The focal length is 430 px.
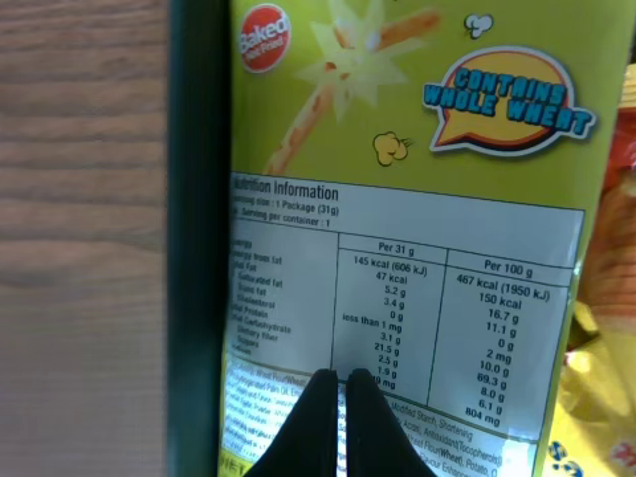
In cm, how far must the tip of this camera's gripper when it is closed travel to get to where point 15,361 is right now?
16.6

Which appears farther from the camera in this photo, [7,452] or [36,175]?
[7,452]

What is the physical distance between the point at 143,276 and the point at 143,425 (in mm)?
67

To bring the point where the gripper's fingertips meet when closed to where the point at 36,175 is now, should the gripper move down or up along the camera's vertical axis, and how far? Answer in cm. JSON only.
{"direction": "up", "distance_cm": 5.9}

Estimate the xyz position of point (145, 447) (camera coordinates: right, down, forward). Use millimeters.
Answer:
(-75, 90, 189)

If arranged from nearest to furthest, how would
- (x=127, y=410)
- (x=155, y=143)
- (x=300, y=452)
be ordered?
(x=300, y=452)
(x=155, y=143)
(x=127, y=410)

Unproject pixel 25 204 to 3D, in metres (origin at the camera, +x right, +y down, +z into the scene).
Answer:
(-0.116, -0.013, 0.176)

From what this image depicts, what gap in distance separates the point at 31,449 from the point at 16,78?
15.9 centimetres

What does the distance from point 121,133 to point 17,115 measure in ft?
0.139

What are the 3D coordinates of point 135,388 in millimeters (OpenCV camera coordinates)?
(-77, 63, 184)

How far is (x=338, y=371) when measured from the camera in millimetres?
99

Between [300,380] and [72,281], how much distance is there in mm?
123

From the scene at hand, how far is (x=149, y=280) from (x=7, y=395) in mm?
90

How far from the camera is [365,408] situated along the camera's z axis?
0.241ft

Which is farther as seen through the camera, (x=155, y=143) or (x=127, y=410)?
(x=127, y=410)

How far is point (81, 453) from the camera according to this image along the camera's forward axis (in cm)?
19.4

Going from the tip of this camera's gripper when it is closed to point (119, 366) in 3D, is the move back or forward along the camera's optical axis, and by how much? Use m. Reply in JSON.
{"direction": "forward", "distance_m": 0.088}

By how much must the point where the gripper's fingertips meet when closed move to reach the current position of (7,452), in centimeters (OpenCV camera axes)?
(-14.4, 6.3, 10.5)

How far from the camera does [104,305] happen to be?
0.588 ft

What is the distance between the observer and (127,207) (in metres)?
0.170

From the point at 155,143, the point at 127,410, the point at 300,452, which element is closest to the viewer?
the point at 300,452

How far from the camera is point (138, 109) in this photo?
162 millimetres

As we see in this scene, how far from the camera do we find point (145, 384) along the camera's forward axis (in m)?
0.183

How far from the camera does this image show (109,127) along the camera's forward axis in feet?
0.542

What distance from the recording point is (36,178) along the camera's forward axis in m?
0.173

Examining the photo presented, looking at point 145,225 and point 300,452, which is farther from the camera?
point 145,225
